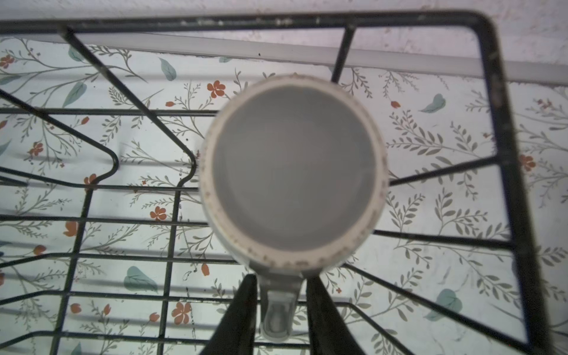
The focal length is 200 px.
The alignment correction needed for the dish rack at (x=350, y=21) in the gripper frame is 0.9 in to the right and 4.0 in up.
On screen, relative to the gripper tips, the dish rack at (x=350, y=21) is higher.
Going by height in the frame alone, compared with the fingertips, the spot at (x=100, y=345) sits lower.
